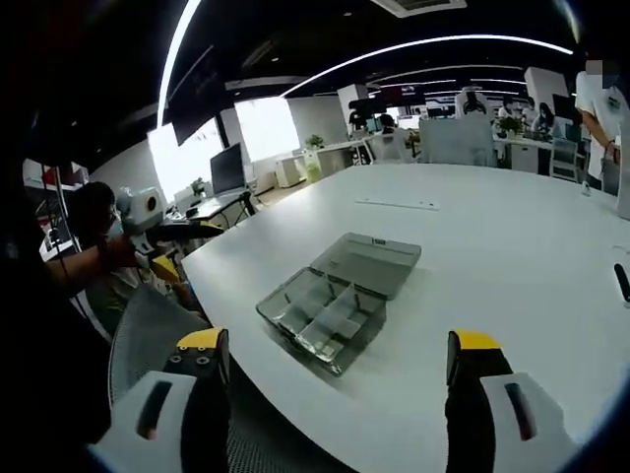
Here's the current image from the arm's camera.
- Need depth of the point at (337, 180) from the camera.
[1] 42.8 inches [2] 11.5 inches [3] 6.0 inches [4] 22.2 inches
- 1
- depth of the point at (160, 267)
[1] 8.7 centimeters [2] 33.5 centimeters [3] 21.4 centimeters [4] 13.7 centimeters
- 3
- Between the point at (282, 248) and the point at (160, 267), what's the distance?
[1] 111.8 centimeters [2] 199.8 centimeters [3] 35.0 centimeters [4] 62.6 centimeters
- 3
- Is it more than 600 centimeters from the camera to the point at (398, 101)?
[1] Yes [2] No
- 2
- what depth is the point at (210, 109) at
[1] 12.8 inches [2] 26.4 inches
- 2
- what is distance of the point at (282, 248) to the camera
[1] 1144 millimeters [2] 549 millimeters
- 2
